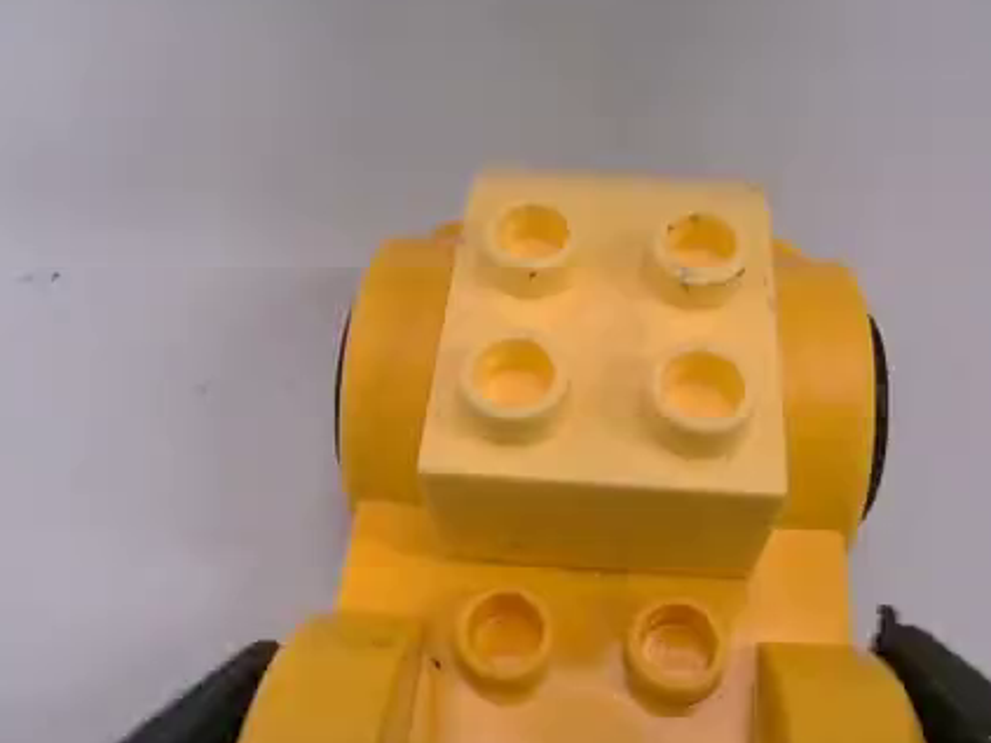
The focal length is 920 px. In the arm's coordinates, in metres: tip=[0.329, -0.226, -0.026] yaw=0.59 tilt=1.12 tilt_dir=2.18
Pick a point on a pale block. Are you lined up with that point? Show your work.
Pale block: at (607, 324)
Where the gripper would land if lowered vertically: (582, 683)
Offset right in the picture ≈ 0.004 m
Offset up in the picture ≈ 0.024 m
Picture right, in the arm's axes = (cos(yaw), sin(yaw)) = (cos(0.59), sin(0.59)) = (0.831, 0.556)
Picture up, in the arm's axes = (-sin(yaw), cos(yaw)) = (-0.556, 0.831)
Move = offset right * picture right + offset up * picture up = 0.004 * (0.831, 0.556) + 0.024 * (-0.556, 0.831) = (-0.010, 0.022) m
Goal = tip + move = (0.329, -0.226) + (-0.010, 0.022) = (0.319, -0.204) m
Distance to move = sqrt((-0.010)^2 + 0.022^2) = 0.024 m
Lined up (within 0.02 m)? 0.024 >= 0.02, so no
